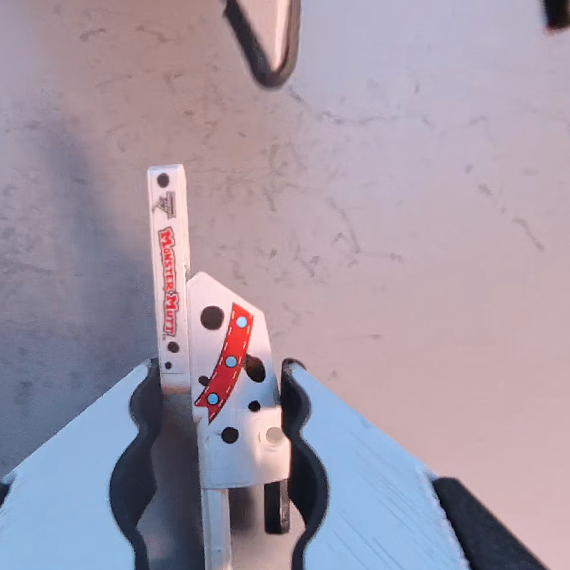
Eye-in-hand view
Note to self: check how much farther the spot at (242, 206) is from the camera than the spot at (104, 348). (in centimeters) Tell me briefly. It's 3.0 cm deeper.
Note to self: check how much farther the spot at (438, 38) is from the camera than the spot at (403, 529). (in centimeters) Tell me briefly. It's 15.1 cm deeper.
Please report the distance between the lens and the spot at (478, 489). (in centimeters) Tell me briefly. The spot at (478, 489) sits about 17.4 cm away.
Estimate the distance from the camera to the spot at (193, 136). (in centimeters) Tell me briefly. That's 18.5 cm.
